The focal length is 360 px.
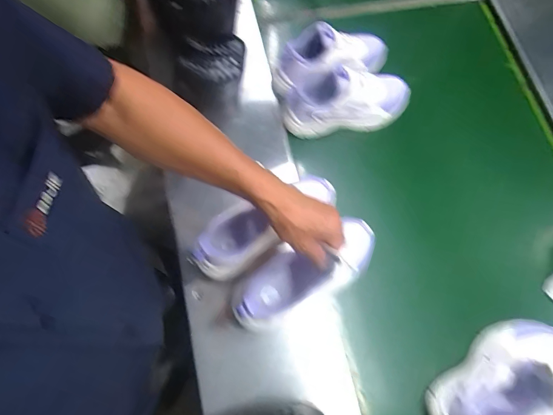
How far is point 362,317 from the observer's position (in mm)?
917

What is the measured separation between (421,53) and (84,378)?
3.013 feet

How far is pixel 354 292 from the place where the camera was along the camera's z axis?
0.921 meters

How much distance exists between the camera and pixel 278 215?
435 mm

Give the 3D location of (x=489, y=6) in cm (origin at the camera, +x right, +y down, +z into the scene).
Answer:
(51.1, -48.3, 87.6)

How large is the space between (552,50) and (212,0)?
74.6cm

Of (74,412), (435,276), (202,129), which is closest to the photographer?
(74,412)

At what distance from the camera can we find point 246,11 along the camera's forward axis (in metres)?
0.830

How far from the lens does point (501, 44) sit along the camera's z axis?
2.770ft

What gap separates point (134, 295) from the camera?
0.377 metres

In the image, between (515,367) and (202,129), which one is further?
(515,367)

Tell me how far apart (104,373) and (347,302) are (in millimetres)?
707

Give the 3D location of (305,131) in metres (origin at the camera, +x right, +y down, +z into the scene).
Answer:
(0.058, -0.151, 0.728)

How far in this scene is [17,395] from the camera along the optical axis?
0.235 m

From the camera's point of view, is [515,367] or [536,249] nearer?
[515,367]

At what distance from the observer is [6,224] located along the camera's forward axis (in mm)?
234

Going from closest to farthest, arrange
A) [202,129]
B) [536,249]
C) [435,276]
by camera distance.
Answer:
[202,129]
[536,249]
[435,276]

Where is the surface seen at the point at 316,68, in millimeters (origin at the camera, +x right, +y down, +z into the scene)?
(75, -258, 680)

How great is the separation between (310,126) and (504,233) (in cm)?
43.1

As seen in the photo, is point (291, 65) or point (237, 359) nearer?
point (237, 359)

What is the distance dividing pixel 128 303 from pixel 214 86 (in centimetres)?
43.2

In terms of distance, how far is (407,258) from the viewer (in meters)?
0.834

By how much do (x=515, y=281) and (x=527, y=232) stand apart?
100 millimetres
